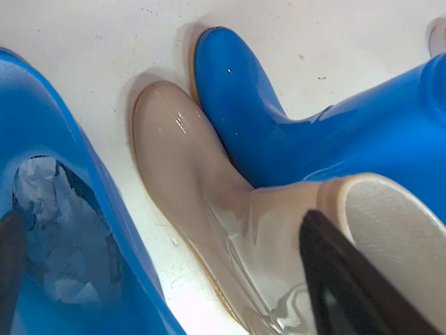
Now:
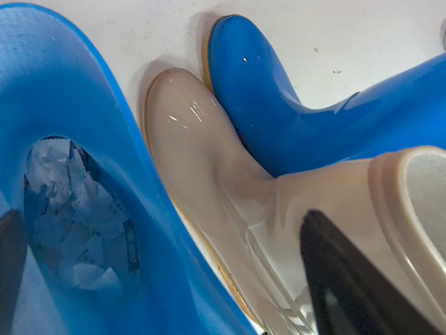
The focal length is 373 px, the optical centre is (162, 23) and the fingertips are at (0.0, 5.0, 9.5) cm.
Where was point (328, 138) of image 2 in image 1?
[306, 148]
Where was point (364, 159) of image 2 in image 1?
[318, 181]
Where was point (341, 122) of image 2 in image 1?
[318, 133]
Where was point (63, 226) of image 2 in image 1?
[49, 241]
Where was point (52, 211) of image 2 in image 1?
[40, 226]
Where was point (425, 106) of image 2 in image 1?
[382, 126]
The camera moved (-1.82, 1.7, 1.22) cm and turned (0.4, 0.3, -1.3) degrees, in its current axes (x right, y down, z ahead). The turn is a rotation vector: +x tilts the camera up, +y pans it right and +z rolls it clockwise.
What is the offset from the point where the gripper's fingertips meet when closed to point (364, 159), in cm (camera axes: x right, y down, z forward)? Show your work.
Same point in image 1: (318, 181)
Lens distortion: small
Without the rotation = (318, 181) rotated by (-0.4, -0.3, 1.3) degrees = (313, 187)
Disparity in x = 313 - 364 = -51 px
Pixels from centre = 313 - 162 = 151 px
Depth = (focal length · move right - pixels from centre · move ahead) / disparity = (373 · (-1.82) - 151 · 1.22) / (-51) = (-678.86 - 184.22) / (-51) = -863.08 / (-51) = 16.9 cm
Right of the camera ≈ 9.2 cm
Down from the camera ≈ 5.8 cm
Offset = (right, down, depth) - fingertips = (9.2, 5.8, 16.9) - (0.0, 5.0, 9.5) = (9.2, 0.8, 7.4) cm
Is that point where the fingertips would close? no
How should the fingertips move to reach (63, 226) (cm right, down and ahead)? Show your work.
Same point in image 1: (49, 241)
Lens distortion: small
Without the rotation = (49, 241) rotated by (-0.4, -0.3, 1.3) degrees = (41, 242)
Disparity in x = 41 - 63 = -22 px
Pixels from centre = 41 - 162 = -121 px
Depth = (focal length · move right - pixels from centre · move ahead) / disparity = (373 · (-1.82) - (-121) · 1.22) / (-22) = (-678.86 - (-147.62)) / (-22) = -531.24 / (-22) = 24.1 cm
Right of the camera ≈ -6.4 cm
Down from the camera ≈ 12.3 cm
Offset = (right, down, depth) - fingertips = (-6.4, 12.3, 24.1) - (0.0, 5.0, 9.5) = (-6.4, 7.3, 14.6) cm
Is that point where the fingertips would close? no
